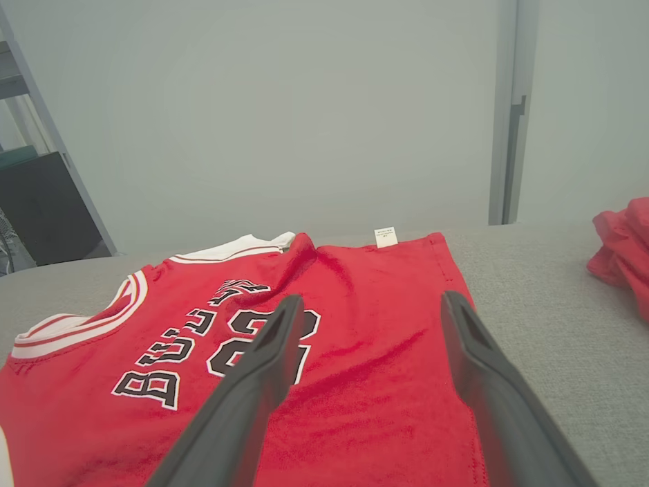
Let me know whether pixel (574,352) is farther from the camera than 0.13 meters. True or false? true
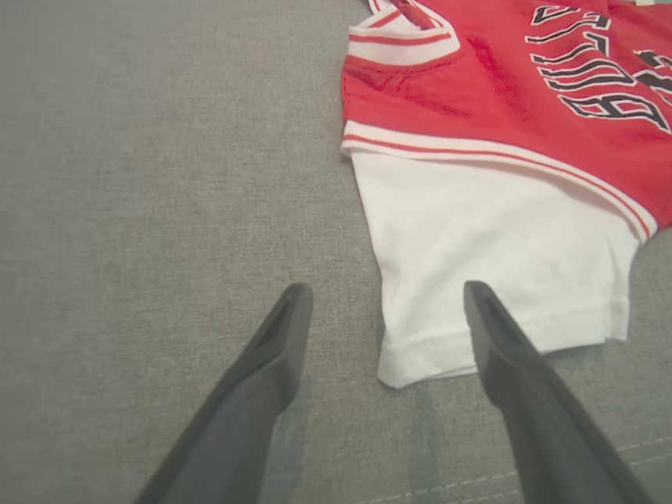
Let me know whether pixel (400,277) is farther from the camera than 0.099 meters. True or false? true
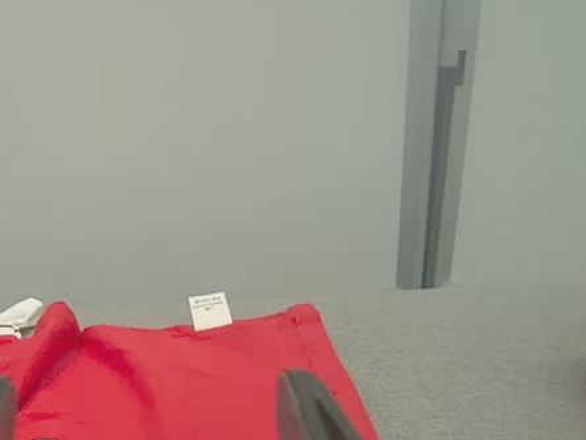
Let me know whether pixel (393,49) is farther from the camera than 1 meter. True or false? false
